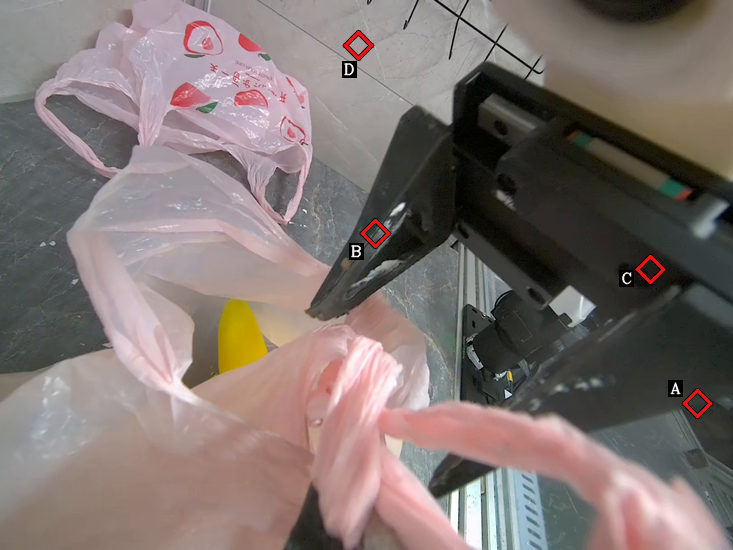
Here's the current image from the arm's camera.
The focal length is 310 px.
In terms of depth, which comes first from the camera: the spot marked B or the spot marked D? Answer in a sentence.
The spot marked B is nearer the lens.
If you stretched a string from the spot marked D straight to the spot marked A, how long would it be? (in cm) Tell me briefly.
Somewhere around 68.6 cm.
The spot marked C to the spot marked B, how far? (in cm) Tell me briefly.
7.4 cm
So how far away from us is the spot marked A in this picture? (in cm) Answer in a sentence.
I'd say 7.7 cm.
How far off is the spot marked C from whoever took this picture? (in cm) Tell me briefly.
Somewhere near 7.9 cm.
